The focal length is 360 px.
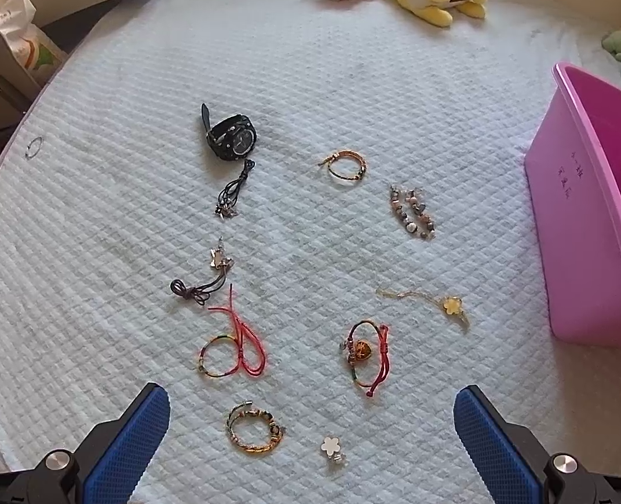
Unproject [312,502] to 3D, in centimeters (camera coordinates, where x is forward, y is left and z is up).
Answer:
(29.7, -0.2, -25.4)

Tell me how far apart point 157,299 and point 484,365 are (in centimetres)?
39.0

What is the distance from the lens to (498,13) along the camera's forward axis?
72.2 centimetres

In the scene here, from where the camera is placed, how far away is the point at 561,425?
0.315 meters

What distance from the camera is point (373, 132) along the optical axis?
1.637ft

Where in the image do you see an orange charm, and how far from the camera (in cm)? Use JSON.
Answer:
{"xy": [364, 352], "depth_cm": 35.9}

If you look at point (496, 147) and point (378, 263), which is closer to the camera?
point (378, 263)

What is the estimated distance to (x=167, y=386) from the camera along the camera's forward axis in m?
0.352

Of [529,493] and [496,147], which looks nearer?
[529,493]

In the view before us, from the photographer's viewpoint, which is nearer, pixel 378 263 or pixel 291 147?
pixel 378 263

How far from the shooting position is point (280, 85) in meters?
0.548

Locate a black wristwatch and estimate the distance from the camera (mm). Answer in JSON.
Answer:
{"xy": [230, 136], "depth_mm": 454}

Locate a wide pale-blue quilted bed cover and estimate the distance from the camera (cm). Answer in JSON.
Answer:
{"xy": [371, 92], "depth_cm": 54.1}

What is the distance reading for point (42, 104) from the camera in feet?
1.931

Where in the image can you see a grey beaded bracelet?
[412,212]

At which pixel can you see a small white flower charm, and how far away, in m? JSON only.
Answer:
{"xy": [331, 446], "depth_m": 0.321}

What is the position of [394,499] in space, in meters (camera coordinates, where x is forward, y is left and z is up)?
(0.292, -0.087, -0.251)

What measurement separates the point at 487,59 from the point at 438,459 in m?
0.733

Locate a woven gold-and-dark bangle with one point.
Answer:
(255, 429)

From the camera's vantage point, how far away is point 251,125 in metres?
0.469

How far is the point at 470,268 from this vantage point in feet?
1.334

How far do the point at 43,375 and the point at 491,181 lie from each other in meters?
0.679

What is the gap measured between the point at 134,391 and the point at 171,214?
230mm
